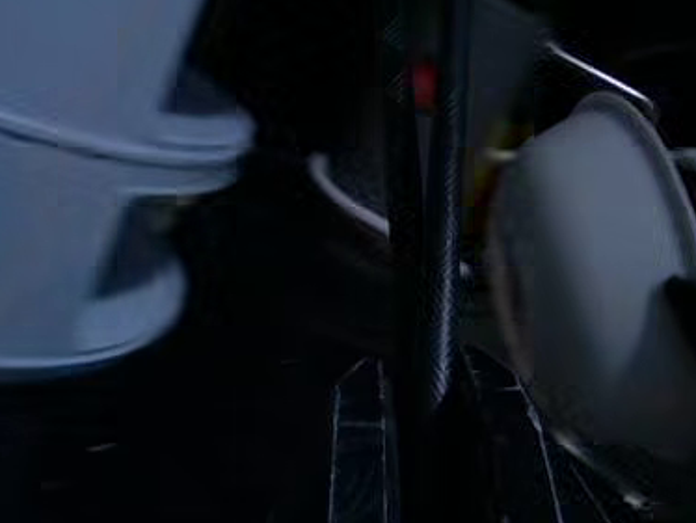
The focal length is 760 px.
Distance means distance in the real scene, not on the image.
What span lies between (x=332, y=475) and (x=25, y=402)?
9.18 inches

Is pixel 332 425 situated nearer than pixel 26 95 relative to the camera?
Yes

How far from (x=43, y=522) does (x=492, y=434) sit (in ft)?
0.67

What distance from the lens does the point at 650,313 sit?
238 millimetres

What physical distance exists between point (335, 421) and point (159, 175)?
0.606 ft

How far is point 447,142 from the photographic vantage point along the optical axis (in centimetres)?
10.9

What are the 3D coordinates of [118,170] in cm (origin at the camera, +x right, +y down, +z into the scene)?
(-7.3, -2.9, 24.2)

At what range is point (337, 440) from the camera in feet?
0.26

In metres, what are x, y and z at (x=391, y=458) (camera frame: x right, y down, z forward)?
(0.004, 0.020, 0.076)

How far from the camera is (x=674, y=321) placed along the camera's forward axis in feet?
0.77

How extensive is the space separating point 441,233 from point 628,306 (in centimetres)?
16.1

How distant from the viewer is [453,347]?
94 millimetres

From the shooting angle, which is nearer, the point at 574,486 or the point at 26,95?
the point at 574,486

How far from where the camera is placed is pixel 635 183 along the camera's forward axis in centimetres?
26.4

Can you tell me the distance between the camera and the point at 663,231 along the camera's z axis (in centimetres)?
25.2

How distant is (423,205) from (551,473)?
0.147 feet

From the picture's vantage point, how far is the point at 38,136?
220 millimetres

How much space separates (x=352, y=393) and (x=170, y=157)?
0.18 meters

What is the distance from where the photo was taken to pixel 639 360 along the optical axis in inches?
9.33

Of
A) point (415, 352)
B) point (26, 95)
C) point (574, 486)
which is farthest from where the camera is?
point (26, 95)

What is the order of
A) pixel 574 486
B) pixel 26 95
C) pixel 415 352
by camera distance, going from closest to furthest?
1. pixel 574 486
2. pixel 415 352
3. pixel 26 95

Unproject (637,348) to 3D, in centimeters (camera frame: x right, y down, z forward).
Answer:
(9.2, 2.8, 23.7)
